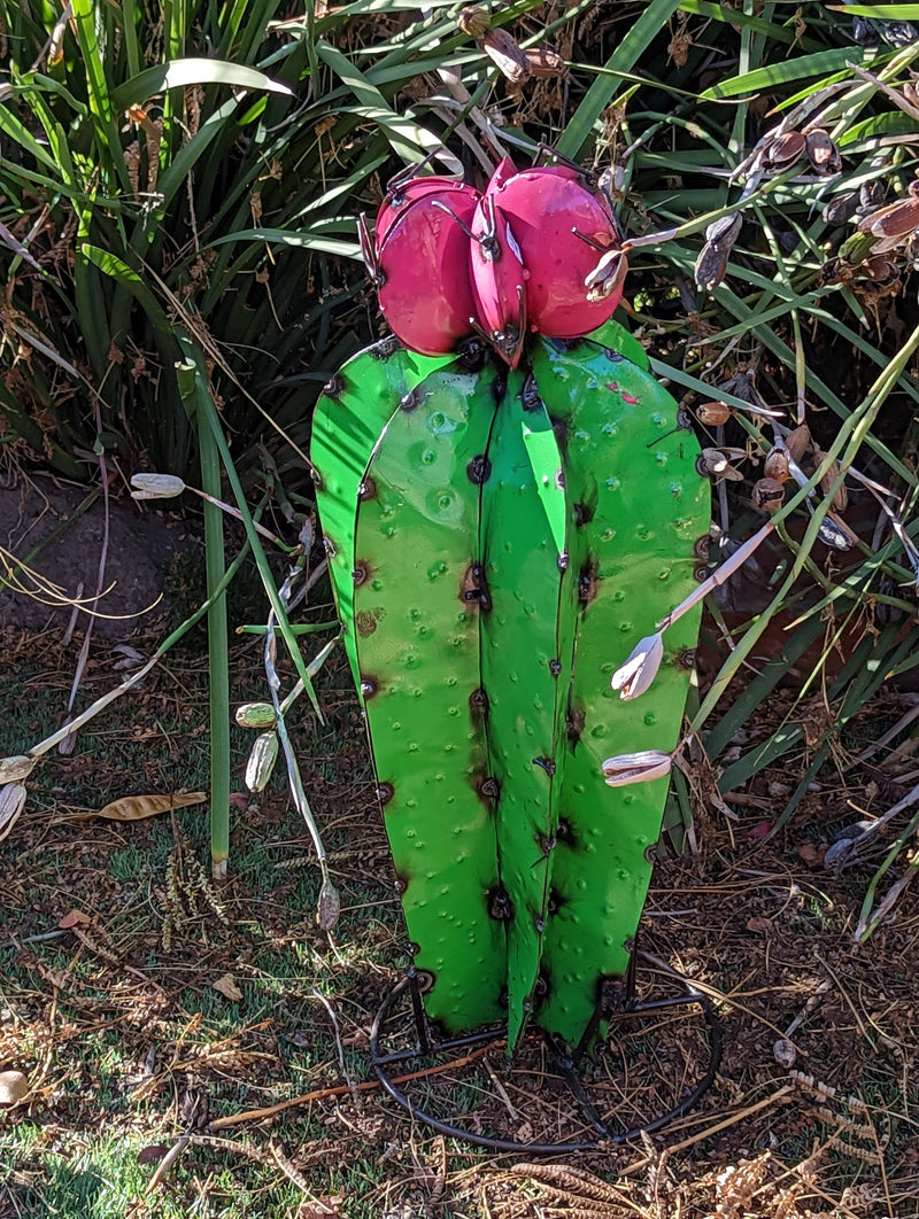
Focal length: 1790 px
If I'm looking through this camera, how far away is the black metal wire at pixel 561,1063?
108.5cm
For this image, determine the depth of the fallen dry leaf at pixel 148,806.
128.8cm
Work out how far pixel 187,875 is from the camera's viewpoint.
123.9cm
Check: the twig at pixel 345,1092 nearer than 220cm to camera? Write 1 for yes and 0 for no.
1
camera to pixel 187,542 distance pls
146.4cm
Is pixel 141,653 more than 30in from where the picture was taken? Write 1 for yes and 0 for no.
1
